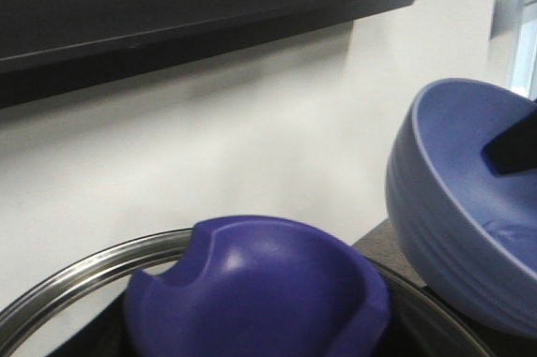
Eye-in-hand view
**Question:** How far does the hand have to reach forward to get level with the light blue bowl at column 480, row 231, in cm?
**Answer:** 7.3

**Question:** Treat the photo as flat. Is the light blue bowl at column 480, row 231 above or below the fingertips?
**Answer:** above

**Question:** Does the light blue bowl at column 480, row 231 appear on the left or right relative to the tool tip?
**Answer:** right

